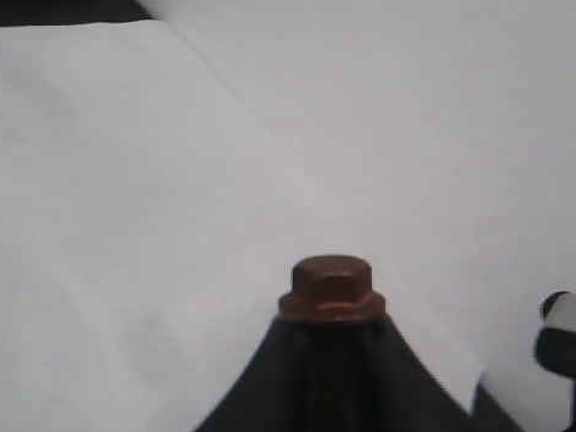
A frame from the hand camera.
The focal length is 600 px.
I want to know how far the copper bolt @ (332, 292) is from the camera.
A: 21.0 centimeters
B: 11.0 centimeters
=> B: 11.0 centimeters
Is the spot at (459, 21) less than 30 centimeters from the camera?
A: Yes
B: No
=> B: No
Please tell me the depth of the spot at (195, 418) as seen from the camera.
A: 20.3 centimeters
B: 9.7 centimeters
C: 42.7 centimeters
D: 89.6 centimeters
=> C: 42.7 centimeters
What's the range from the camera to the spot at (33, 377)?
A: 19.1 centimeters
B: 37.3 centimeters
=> B: 37.3 centimeters
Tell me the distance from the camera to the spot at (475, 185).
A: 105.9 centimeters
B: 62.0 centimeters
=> B: 62.0 centimeters
